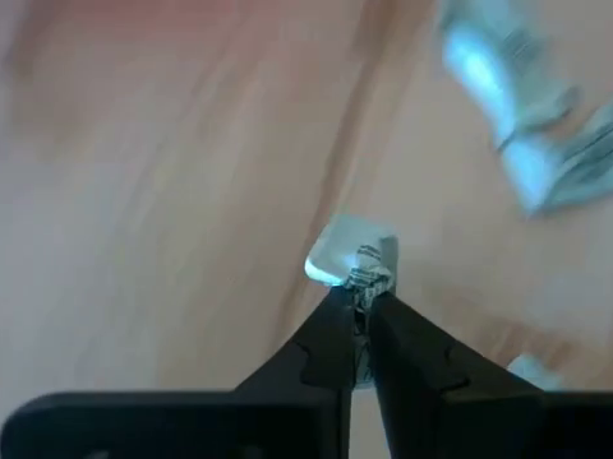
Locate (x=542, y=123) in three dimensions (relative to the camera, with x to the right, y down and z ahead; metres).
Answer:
(0.076, -0.034, 0.129)

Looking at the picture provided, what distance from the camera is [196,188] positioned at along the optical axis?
0.135m

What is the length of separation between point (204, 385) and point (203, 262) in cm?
3.8

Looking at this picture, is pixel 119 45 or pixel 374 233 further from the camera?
pixel 119 45

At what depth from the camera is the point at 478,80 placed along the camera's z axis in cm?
13.3

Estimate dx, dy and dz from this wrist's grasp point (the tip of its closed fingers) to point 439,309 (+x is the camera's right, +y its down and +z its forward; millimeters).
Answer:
(27, 5, 19)

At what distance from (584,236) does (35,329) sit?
17.6 cm

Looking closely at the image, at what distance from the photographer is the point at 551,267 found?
12.8 cm

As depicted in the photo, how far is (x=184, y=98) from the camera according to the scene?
0.138 m

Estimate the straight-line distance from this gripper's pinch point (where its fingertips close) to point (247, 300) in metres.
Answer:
0.039

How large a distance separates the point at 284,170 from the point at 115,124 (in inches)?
2.28

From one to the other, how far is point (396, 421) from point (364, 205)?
0.232ft

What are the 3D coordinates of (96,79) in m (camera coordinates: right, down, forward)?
(-0.070, -0.050, 0.140)

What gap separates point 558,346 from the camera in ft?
0.410

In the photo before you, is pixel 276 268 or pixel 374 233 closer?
pixel 374 233

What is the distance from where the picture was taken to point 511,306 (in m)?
0.127

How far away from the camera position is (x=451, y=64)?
0.447ft

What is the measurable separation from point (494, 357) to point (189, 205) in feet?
0.352

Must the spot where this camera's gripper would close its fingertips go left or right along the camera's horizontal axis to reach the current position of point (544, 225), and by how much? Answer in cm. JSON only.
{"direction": "right", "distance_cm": 6.2}

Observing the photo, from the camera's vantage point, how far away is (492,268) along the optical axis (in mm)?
128

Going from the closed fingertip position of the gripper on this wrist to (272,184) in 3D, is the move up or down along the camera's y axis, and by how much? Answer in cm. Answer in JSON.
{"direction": "up", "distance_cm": 3.5}

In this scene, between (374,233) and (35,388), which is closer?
(374,233)

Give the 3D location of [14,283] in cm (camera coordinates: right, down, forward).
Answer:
(-9.2, 1.7, 13.3)

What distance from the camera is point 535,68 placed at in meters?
0.133

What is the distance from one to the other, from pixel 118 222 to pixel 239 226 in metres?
0.039
